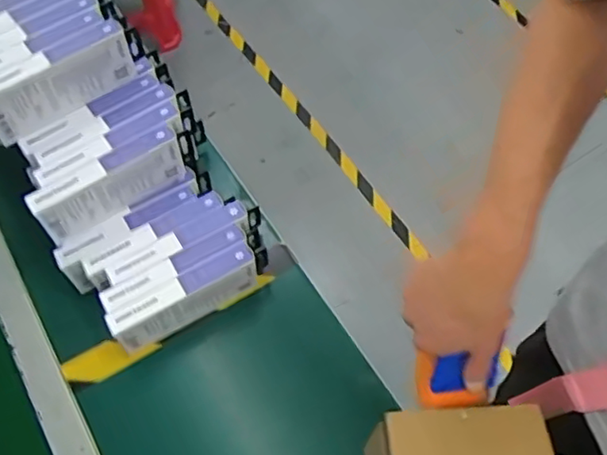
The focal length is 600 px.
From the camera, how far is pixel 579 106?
42.7 centimetres

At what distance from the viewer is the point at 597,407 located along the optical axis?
0.47 metres

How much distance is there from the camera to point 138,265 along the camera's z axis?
68.5 cm

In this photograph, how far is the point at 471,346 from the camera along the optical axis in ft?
1.57

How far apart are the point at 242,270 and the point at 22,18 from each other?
1.249ft

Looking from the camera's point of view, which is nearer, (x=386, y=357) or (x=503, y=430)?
(x=503, y=430)

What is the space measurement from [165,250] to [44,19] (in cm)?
29.6

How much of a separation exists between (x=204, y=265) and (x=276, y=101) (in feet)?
4.57

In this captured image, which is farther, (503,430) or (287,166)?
(287,166)

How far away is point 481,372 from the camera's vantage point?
0.51 m

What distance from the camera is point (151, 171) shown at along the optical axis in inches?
27.92

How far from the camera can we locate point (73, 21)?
68.3cm

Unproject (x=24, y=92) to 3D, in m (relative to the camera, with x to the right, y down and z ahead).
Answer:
(-0.297, -0.144, 0.646)

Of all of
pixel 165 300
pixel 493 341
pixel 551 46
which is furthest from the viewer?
pixel 165 300

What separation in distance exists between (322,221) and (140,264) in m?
1.21

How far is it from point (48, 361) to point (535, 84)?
0.60m

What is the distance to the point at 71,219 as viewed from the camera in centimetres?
68.1

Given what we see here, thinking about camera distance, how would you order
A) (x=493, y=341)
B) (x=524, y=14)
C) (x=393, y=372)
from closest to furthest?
1. (x=493, y=341)
2. (x=393, y=372)
3. (x=524, y=14)

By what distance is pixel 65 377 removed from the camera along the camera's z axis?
2.270 feet

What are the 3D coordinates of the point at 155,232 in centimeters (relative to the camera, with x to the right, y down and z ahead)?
(-17.3, 0.6, 70.6)

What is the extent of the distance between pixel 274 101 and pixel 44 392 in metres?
1.46

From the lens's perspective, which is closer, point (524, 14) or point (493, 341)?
point (493, 341)

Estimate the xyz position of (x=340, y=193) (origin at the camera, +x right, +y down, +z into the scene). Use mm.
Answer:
(119, -108, 1917)
